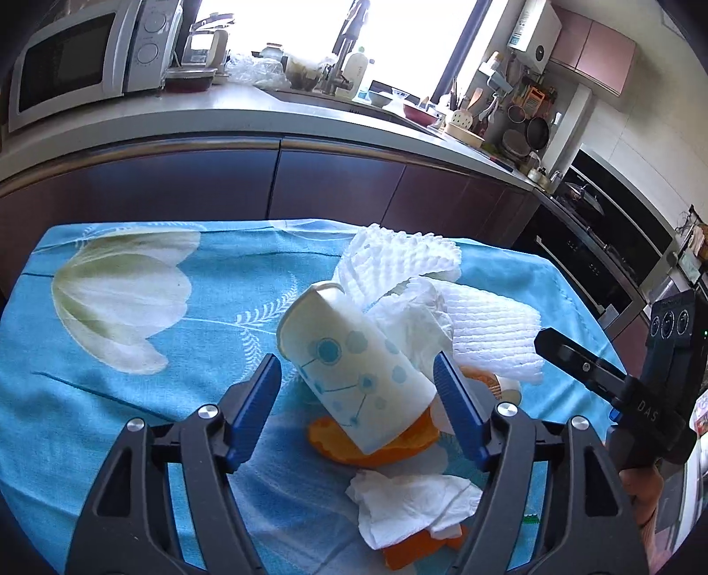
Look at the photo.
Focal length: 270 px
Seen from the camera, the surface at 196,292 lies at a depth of 19.3 centimeters.
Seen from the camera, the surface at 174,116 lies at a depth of 28.8 centimeters.
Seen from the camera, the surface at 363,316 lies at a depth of 12.7 centimeters.
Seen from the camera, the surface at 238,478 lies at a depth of 11.6 centimeters.
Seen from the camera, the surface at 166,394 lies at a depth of 13.1 centimeters.
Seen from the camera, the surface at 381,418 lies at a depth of 11.2 centimeters.
